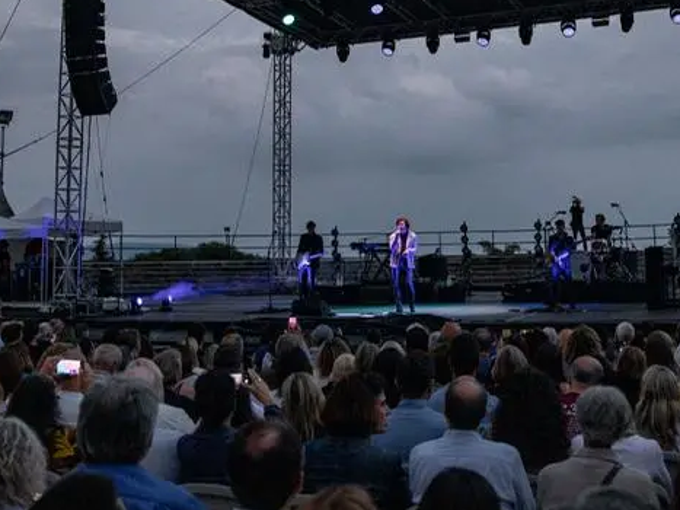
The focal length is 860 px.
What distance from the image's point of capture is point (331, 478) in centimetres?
341

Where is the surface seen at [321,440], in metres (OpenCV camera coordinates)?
(-0.07, 0.75, 3.52)

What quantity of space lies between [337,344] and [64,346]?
1.89 m

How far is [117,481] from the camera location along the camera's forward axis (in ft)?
8.65

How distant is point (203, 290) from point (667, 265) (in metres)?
13.0

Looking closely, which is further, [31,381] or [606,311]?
[606,311]

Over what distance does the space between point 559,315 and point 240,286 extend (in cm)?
1277

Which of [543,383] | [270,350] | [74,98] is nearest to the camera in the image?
[543,383]

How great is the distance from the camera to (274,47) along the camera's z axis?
786 inches

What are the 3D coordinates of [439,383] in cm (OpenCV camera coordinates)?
(66, 85, 567)

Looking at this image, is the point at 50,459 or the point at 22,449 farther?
the point at 50,459

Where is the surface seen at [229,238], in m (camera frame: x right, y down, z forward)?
(-3.03, -0.47, 23.79)

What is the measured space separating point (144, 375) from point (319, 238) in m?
10.2

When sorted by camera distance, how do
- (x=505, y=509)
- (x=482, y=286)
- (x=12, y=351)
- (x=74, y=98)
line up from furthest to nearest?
1. (x=482, y=286)
2. (x=74, y=98)
3. (x=12, y=351)
4. (x=505, y=509)

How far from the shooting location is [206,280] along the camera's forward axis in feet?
79.4

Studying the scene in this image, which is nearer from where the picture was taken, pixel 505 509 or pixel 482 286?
pixel 505 509

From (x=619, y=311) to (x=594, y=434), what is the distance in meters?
11.4

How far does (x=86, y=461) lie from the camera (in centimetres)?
288

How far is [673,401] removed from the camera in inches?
153

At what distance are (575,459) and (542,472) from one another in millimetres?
147

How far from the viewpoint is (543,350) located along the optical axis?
5855mm

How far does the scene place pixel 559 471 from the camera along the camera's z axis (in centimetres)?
314

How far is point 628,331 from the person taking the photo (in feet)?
24.0
